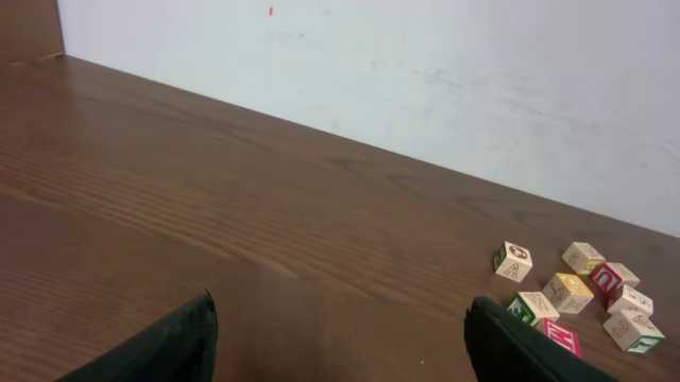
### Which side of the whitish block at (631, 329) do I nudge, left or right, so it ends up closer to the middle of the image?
Right

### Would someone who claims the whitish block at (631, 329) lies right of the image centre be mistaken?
No

